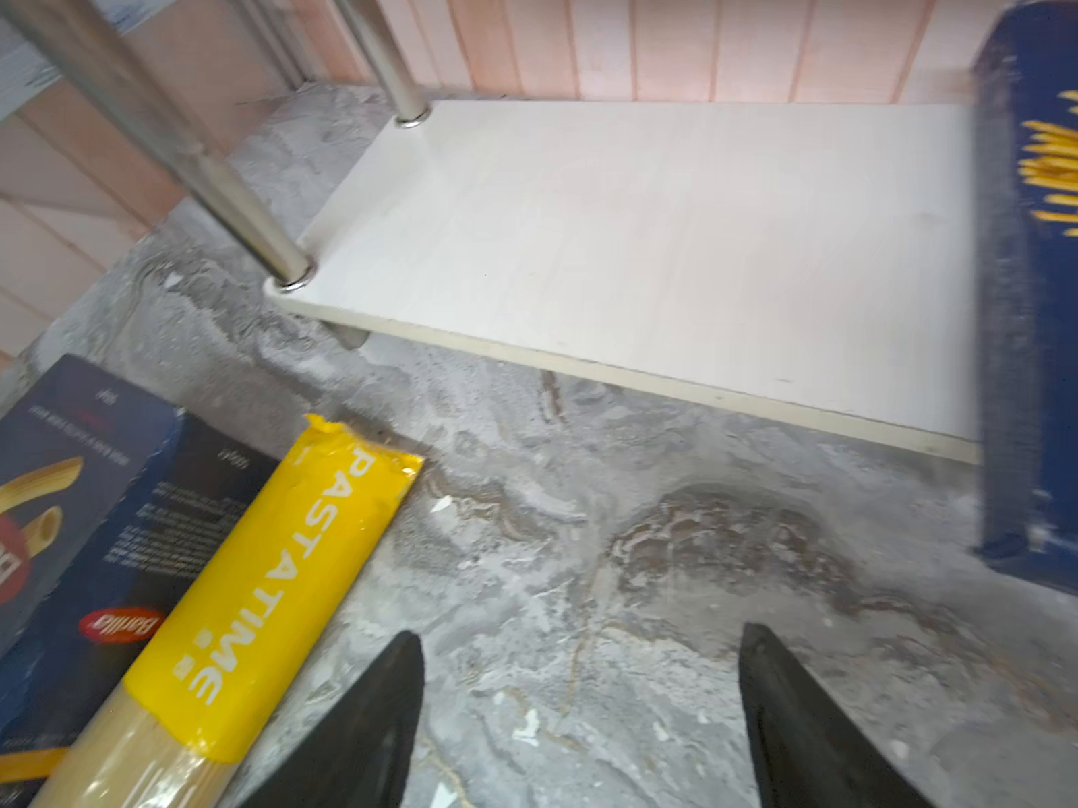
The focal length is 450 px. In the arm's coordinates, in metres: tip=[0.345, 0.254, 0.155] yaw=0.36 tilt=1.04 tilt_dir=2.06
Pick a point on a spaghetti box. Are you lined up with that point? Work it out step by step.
Spaghetti box: at (104, 492)
Spot straight below the gripper: (633, 677)
Offset right in the image ≈ -0.252 m
Offset up in the image ≈ 0.077 m
Image right, in the arm's axes = (cos(yaw), sin(yaw)) = (cos(0.36), sin(0.36)) = (0.936, 0.352)
Image up, in the arm's axes = (-sin(yaw), cos(yaw)) = (-0.352, 0.936)
Move = offset right × image right + offset up × image up = -0.252 × (0.936, 0.352) + 0.077 × (-0.352, 0.936) = (-0.263, -0.017) m
Goal = tip + move = (0.345, 0.254) + (-0.263, -0.017) = (0.082, 0.237) m
Length of the move = √((-0.263)² + (-0.017)²) = 0.264 m
Lined up (within 0.02 m)? 0.264 ≥ 0.02, so no
